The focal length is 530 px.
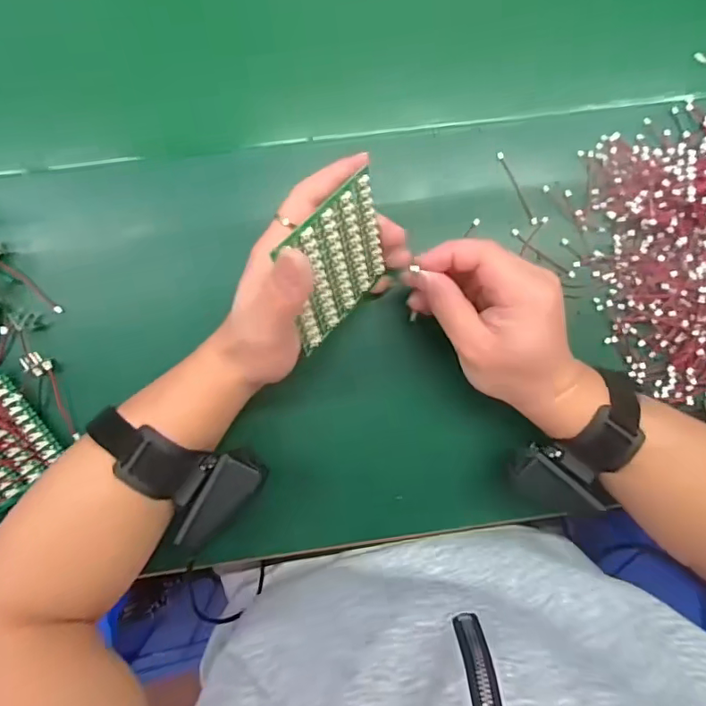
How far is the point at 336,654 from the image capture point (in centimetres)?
29.2

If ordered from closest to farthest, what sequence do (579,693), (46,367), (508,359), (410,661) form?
1. (579,693)
2. (410,661)
3. (508,359)
4. (46,367)

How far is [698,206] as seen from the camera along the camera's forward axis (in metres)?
0.378

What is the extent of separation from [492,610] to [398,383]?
0.528 feet

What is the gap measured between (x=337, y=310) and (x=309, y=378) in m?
0.074

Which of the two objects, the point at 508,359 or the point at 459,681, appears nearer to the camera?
the point at 459,681

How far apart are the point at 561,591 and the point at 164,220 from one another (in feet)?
1.405

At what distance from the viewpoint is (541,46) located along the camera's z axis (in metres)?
0.849

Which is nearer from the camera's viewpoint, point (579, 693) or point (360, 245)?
point (579, 693)

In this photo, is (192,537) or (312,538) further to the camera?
(312,538)

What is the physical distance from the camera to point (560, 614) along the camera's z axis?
1.032 ft

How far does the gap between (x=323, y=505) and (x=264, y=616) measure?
0.268ft

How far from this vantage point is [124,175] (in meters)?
0.447

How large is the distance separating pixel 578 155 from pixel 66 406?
0.422 meters

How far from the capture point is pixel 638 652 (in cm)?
27.8

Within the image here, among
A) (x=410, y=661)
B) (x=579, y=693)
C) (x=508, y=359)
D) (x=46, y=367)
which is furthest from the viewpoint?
(x=46, y=367)

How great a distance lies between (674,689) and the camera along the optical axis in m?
0.259

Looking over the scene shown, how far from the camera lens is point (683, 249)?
38.7 cm

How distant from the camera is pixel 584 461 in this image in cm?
35.4

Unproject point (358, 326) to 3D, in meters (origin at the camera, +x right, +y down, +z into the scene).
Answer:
(0.004, -0.020, 0.393)

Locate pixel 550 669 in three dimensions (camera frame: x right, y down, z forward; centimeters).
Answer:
(10.1, 16.2, 27.1)

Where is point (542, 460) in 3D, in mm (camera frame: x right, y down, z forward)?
(127, 72, 354)

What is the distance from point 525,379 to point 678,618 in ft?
0.500
